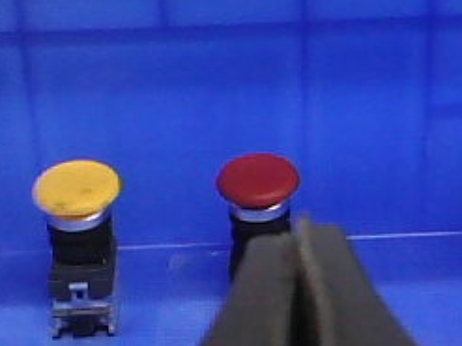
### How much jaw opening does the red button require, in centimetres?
3.8 cm

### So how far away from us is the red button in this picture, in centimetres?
42.3 cm

